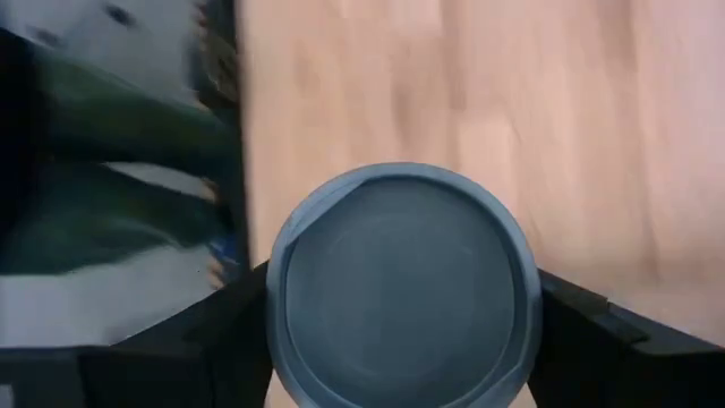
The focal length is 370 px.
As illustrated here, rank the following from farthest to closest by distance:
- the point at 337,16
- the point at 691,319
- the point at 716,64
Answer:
the point at 337,16 → the point at 716,64 → the point at 691,319

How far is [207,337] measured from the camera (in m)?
0.061

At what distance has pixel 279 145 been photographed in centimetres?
35.3

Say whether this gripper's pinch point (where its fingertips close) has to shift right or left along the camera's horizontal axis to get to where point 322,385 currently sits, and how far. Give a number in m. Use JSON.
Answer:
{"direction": "left", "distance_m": 0.020}

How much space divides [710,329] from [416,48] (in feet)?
0.942

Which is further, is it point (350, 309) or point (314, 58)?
point (314, 58)

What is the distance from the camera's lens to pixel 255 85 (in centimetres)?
36.1

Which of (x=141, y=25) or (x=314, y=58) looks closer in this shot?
(x=314, y=58)

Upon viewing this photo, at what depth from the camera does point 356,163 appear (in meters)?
0.332

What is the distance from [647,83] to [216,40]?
36.0 cm

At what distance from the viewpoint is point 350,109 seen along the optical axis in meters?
0.335

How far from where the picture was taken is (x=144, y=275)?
1.349m

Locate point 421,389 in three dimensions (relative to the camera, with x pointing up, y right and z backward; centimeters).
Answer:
(-4.4, 1.5, -8.9)

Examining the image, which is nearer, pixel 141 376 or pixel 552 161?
pixel 141 376

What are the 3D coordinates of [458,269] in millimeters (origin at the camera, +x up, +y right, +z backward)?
(-15, 24, -90)

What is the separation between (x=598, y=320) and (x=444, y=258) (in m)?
0.034

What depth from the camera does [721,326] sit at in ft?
0.727

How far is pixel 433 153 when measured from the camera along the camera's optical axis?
31.4 cm

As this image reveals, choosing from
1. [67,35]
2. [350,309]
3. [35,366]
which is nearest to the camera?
[35,366]

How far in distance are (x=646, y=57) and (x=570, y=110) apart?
0.211 ft

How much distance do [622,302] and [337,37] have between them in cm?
30.9

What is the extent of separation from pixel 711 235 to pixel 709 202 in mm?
24

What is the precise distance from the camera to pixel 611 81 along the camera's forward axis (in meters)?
0.281

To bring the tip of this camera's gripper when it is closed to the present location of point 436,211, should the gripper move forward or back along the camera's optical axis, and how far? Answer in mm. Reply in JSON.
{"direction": "back", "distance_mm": 18}

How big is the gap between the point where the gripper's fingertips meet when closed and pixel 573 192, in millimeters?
238

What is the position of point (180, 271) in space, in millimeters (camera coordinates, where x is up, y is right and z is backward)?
(-228, -634, -1298)

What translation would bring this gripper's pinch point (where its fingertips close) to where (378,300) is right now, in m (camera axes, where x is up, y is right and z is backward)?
(-0.005, -0.006, 0.017)
